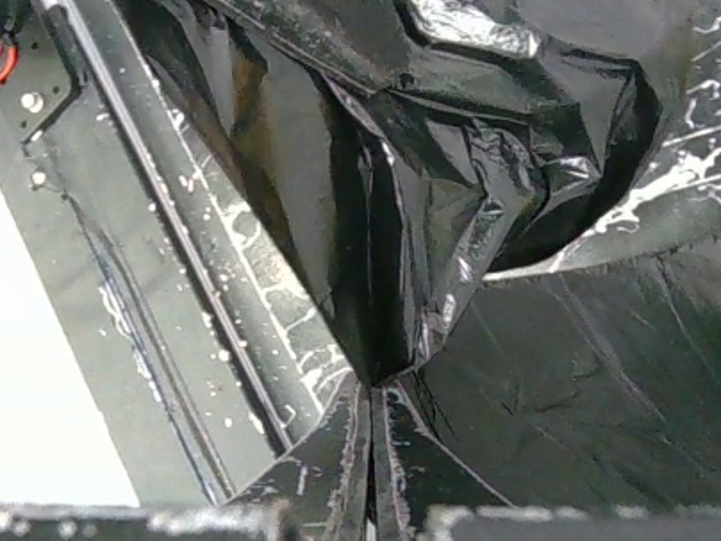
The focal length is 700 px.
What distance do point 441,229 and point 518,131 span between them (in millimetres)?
24

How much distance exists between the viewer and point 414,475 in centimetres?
8.9

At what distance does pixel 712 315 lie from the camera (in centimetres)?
31.9

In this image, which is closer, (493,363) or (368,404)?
(368,404)

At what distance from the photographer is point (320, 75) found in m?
0.11

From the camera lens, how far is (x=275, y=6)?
4.05 inches

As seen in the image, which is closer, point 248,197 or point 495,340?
point 248,197

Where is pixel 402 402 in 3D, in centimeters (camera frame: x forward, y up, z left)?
(12.4, -2.4, -0.8)

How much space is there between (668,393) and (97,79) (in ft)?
1.39

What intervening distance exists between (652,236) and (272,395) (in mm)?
245

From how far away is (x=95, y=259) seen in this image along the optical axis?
49.6 cm

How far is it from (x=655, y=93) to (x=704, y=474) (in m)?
0.25

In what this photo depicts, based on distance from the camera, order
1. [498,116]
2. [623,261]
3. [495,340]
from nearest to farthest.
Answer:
[498,116]
[623,261]
[495,340]

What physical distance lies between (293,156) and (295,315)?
1.055ft

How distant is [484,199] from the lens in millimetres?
128

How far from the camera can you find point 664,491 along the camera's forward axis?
0.32 metres

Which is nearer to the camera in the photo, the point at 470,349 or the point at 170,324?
the point at 470,349

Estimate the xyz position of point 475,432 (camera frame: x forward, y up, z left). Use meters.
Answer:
(0.369, -0.087, -0.062)

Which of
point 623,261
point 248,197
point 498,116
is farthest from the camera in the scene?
point 623,261

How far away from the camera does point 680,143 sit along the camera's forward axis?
0.33 m

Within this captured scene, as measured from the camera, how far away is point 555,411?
350mm

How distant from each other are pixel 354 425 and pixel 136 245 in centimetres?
40.5

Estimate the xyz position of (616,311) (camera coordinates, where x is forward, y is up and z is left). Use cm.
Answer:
(34.0, -2.0, -12.6)
